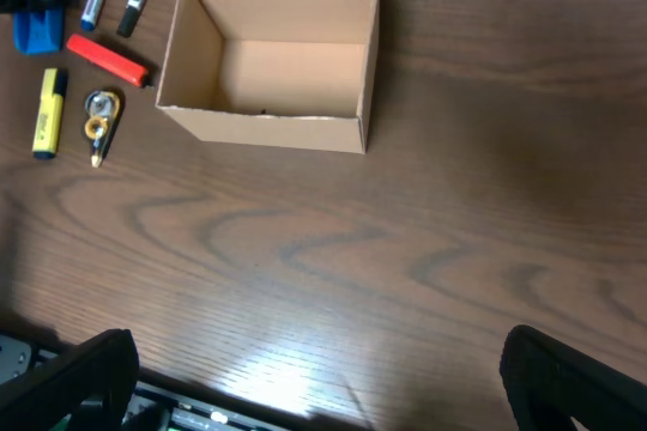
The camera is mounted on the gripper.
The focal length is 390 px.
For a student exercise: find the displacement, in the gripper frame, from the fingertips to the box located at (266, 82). left: 2.3 inches, up: 0.9 inches and forward: 15.8 inches
